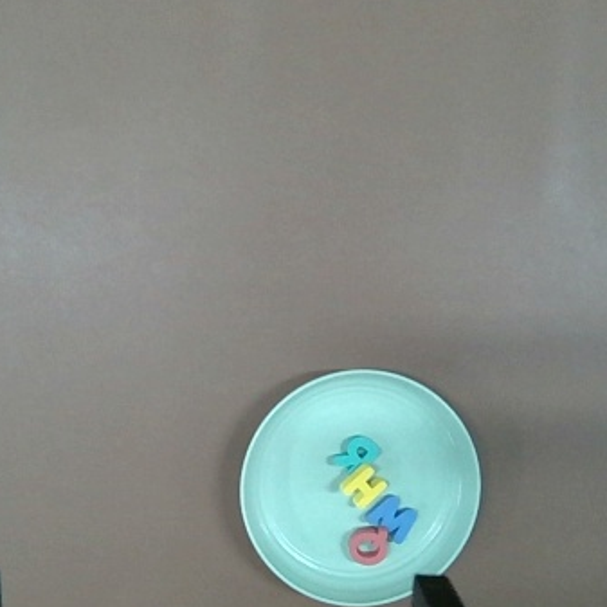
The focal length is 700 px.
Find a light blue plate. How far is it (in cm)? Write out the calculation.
Location: (301, 521)
Opposite edges: (275, 572), (443, 404)
Size in pixels = √((443 − 275)² + (572 − 404)²) = 238 px
Physical size ≈ 19.9 cm
Depth = focal length × physical size ÷ size in pixels = 700 × 19.9 ÷ 238 = 58.5 cm
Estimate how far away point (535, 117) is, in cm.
58.2
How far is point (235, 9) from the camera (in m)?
0.57
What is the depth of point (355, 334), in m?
0.59
